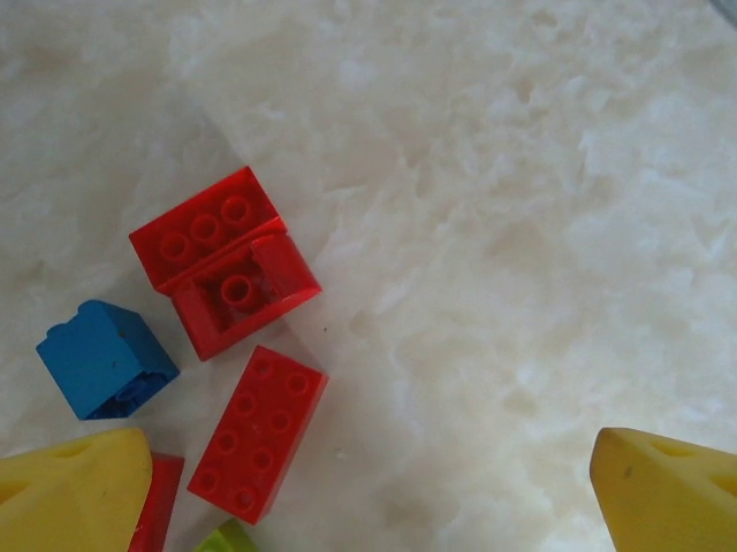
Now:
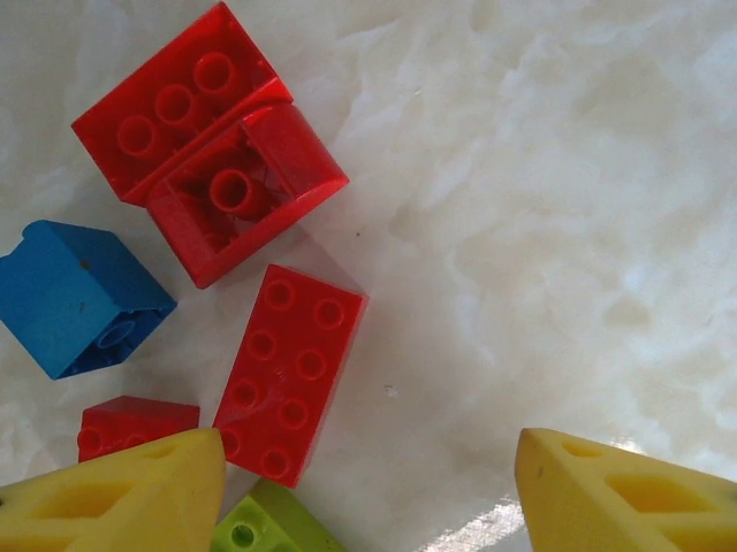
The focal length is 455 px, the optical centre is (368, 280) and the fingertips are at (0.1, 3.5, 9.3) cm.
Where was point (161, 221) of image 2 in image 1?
[181, 307]
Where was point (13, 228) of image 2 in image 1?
[63, 303]
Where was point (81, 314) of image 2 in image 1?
[112, 370]
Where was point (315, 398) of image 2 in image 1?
[280, 448]
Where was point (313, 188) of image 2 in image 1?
[296, 292]
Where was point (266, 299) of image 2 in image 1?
[252, 370]
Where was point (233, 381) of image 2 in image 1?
[219, 431]
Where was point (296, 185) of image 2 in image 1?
[283, 290]
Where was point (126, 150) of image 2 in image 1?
[164, 255]
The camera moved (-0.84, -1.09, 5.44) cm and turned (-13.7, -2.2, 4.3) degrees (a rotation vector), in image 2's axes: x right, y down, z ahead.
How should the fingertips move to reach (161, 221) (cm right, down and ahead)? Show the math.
Match in image 1: (181, 307)
Lens distortion: small
With the camera's turn undone = (181, 307) rotated by (13.7, 2.2, -4.3) degrees = (198, 211)
Disparity in x = 198 - 161 = 37 px
Pixels from centre = 198 - 368 = -170 px
Depth = (focal length × move right - pixels from centre × move ahead) / disparity = (455 × (-0.84) - (-170) × 5.44) / 37 = (-382.2 - (-924.8)) / 37 = 542.6 / 37 = 14.7 cm
Right of the camera = (x - centre x) × depth / focal length = (161 - 368) × 14.7 / 455 = -6.7 cm
Down from the camera = (y - centre y) × depth / focal length = (221 - 280) × 14.7 / 455 = -1.9 cm
From the fingertips = (right, down, depth) - fingertips = (-6.7, -1.9, 14.7) - (0.1, 3.5, 9.3) = (-6.8, -5.4, 5.4) cm
If I closed now, would that point be between the fingertips? no
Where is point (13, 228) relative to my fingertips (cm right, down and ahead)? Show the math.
Match in image 1: (63, 303)
Lens distortion: small
With the camera's turn undone = (63, 303) rotated by (13.7, 2.2, -4.3) degrees = (83, 216)
Disparity in x = 83 - 13 = 70 px
Pixels from centre = 83 - 368 = -285 px
Depth = (focal length × move right - pixels from centre × move ahead) / disparity = (455 × (-0.84) - (-285) × 5.44) / 70 = (-382.2 - (-1550.4)) / 70 = 1168.2 / 70 = 16.7 cm
Right of the camera ≈ -13.3 cm
Down from the camera ≈ -2.0 cm
From the fingertips = (right, down, depth) - fingertips = (-13.3, -2.0, 16.7) - (0.1, 3.5, 9.3) = (-13.4, -5.5, 7.4) cm
If I closed now, would that point be between the fingertips? no
